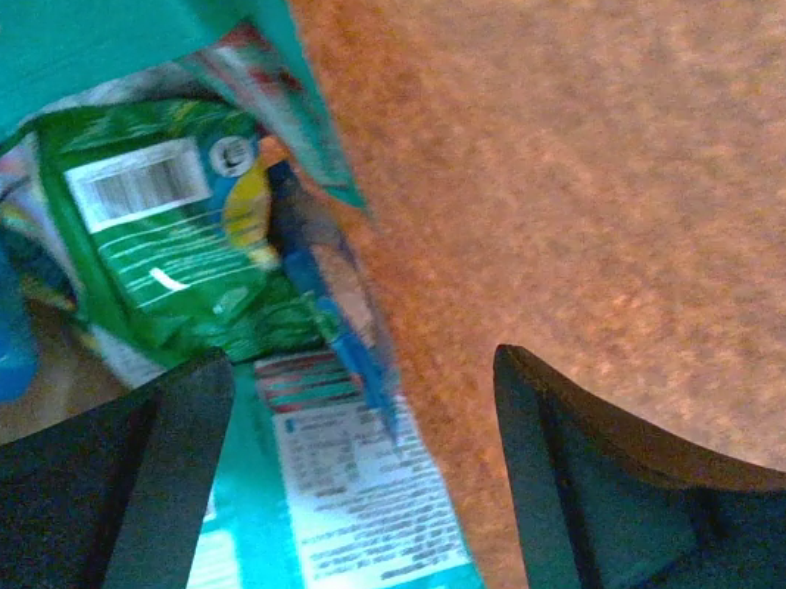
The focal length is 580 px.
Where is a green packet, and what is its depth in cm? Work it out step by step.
Position in the image: (130, 208)
Endpoints: (17, 266), (268, 210)
Size in pixels = √((268 - 17)² + (266 - 210)²) = 257 px
Actual size ≈ 7.4 cm
Depth = focal length · actual size / size in pixels = 580 · 7.4 / 257 = 16.7 cm
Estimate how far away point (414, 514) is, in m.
0.180
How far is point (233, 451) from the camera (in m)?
0.180
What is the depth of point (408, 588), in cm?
16.8
